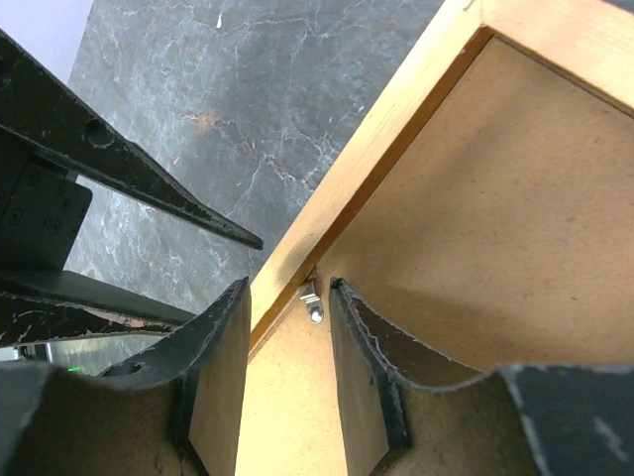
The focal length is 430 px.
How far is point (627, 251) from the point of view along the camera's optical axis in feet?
0.325

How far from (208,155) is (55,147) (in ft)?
0.410

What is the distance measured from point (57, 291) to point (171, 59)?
19.9 cm

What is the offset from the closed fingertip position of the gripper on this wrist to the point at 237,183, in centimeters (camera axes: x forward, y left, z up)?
(7.2, 3.2, 4.5)

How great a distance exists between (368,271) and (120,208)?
248 millimetres

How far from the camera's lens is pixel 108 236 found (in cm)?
33.8

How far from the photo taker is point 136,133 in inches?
12.33

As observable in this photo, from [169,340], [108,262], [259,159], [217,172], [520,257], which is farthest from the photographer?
[108,262]

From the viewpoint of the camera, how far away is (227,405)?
0.303ft

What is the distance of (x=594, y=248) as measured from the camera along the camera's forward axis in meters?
0.103

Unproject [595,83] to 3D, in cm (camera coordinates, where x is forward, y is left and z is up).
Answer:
(9.8, -6.2, 3.4)

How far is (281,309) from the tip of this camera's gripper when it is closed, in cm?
2.8

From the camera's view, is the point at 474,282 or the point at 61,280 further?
the point at 61,280

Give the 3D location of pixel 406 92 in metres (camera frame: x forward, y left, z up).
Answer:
(0.130, -0.027, 0.044)

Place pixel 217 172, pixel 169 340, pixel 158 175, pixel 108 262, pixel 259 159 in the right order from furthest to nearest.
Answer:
pixel 108 262, pixel 217 172, pixel 259 159, pixel 158 175, pixel 169 340

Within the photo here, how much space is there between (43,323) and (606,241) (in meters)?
0.157

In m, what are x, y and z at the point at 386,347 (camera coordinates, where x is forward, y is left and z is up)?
(0.086, -0.014, -0.022)

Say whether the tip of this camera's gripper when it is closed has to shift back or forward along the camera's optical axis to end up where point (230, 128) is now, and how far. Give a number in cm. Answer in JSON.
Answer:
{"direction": "forward", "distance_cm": 7.8}

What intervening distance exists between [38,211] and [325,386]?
0.410 ft

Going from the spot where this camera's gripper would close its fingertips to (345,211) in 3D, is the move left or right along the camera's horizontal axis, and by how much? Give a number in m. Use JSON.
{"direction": "right", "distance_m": 0.019}

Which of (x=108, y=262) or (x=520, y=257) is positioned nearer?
(x=520, y=257)

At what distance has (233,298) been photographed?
116mm

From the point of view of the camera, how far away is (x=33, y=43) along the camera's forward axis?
1.559 feet

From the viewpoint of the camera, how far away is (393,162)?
5.51 inches

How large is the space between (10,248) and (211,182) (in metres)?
0.111

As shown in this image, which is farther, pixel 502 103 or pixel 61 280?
pixel 61 280

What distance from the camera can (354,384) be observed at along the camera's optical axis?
0.090 metres
